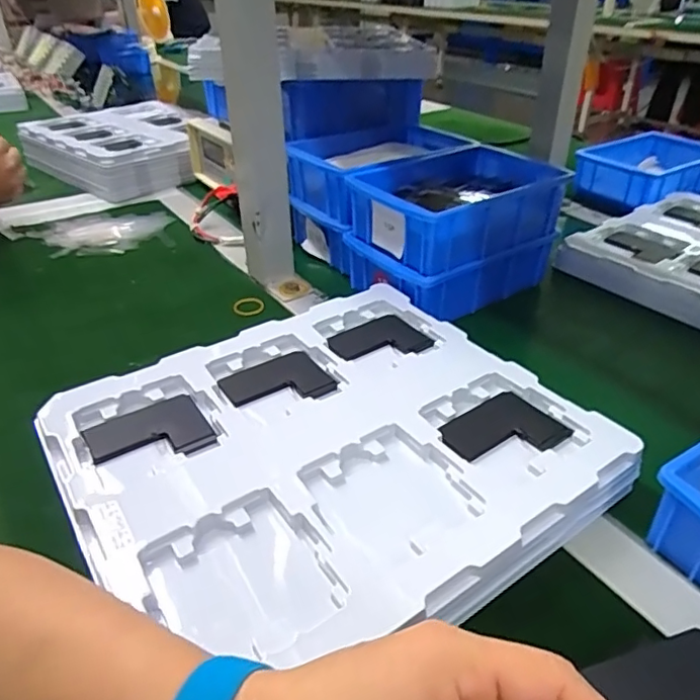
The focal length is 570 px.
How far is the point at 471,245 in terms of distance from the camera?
1.731 ft

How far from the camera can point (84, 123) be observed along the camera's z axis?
99.3cm

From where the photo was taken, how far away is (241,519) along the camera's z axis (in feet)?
1.10

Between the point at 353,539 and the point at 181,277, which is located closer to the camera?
the point at 353,539

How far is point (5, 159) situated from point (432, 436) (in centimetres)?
63.4

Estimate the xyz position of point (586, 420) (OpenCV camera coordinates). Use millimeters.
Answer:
(165, 49, 398)

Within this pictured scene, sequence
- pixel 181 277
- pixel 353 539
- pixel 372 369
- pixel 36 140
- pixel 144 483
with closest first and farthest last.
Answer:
pixel 353 539, pixel 144 483, pixel 372 369, pixel 181 277, pixel 36 140

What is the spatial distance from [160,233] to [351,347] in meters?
0.40

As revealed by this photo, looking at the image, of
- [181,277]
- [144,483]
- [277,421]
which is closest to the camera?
[144,483]

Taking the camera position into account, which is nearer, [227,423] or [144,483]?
[144,483]

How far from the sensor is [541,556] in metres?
0.34

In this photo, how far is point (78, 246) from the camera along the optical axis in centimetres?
71.9

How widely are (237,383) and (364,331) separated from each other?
126 mm

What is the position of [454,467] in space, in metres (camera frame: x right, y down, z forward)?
(0.067, 0.076, 0.366)

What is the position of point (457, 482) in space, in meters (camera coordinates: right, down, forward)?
(0.068, 0.083, 0.358)

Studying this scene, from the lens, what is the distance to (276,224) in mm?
650

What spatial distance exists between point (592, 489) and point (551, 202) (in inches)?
13.24

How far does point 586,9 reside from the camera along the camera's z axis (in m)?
0.72

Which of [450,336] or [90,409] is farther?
[450,336]

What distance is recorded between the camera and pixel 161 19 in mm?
2167

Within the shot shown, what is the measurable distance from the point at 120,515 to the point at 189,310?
1.031 feet

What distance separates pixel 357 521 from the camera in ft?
1.10

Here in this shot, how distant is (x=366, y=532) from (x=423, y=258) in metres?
0.28
